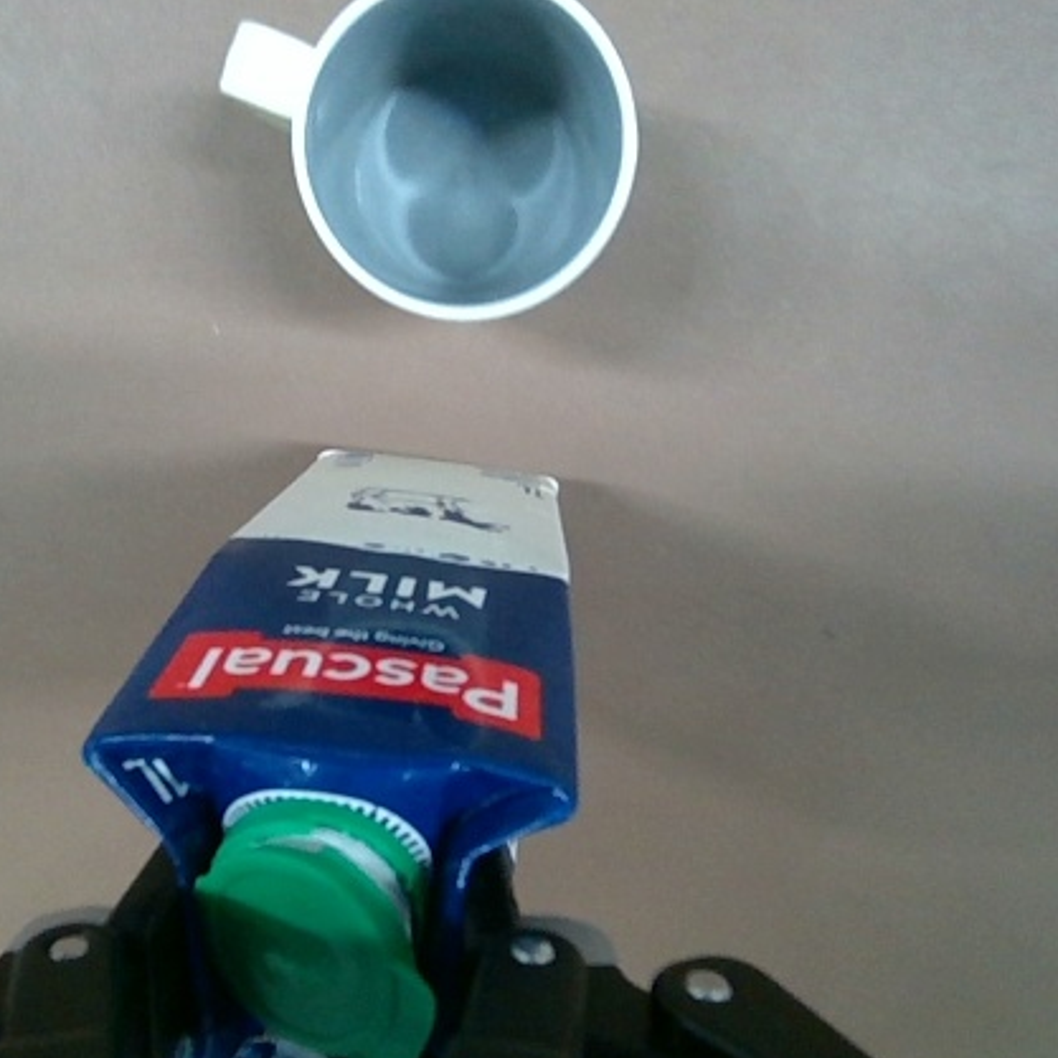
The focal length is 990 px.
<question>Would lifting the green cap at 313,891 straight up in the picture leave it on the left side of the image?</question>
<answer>yes</answer>
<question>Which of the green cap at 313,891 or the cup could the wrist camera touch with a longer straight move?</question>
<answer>the cup</answer>
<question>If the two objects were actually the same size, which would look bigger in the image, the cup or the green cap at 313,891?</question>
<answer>the green cap</answer>
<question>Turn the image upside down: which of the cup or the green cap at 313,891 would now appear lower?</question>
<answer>the cup</answer>
